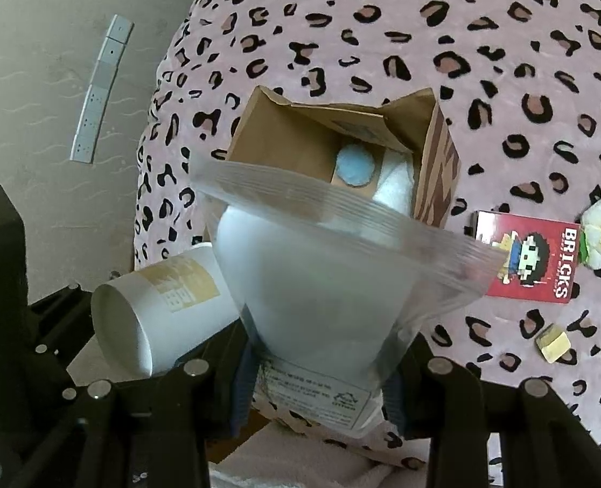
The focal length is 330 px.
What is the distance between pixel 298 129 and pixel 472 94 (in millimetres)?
200

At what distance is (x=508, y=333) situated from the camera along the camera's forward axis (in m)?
0.289

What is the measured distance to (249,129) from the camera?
0.261 metres

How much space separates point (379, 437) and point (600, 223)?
1.174 feet

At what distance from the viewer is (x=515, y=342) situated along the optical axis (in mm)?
285

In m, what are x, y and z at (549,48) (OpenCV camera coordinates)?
(0.283, -0.220, 0.249)

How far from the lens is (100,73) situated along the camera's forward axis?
86.1cm

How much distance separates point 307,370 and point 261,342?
0.017 meters

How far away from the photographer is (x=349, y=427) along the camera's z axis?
0.111 meters

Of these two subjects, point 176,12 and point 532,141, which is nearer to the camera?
point 532,141

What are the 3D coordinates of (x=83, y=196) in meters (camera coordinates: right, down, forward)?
(-0.727, -0.141, 0.927)

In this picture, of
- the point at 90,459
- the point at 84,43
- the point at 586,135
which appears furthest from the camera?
the point at 84,43

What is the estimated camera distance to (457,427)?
57 mm

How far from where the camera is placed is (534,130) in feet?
0.890

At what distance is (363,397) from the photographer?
0.098 metres

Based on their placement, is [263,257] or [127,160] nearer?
[263,257]

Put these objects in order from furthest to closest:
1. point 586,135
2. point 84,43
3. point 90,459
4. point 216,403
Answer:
point 84,43, point 586,135, point 216,403, point 90,459

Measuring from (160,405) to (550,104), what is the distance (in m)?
0.402

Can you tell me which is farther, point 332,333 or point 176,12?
point 176,12

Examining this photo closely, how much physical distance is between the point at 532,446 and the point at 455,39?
408 millimetres

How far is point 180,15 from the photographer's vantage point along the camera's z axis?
3.443 feet

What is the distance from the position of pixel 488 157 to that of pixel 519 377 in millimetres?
242

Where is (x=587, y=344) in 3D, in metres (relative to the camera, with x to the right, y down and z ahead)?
(0.299, 0.116, 0.241)
